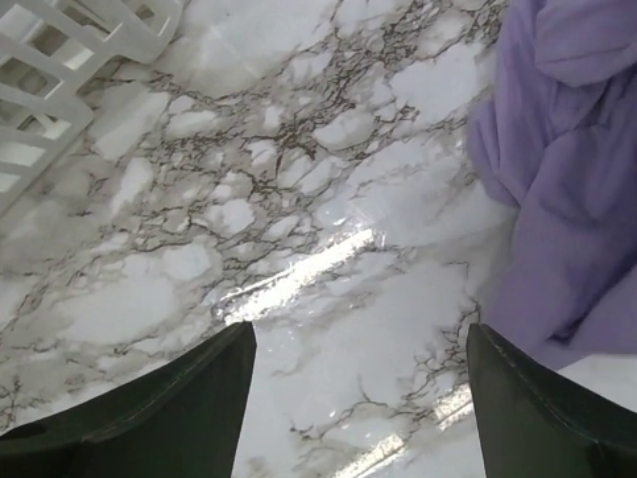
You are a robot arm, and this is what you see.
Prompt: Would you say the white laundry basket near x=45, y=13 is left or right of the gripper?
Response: left

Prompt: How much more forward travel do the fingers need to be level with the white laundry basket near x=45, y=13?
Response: 14.8 centimetres

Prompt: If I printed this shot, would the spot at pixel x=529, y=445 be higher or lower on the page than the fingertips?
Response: lower

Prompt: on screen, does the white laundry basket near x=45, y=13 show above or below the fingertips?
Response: above

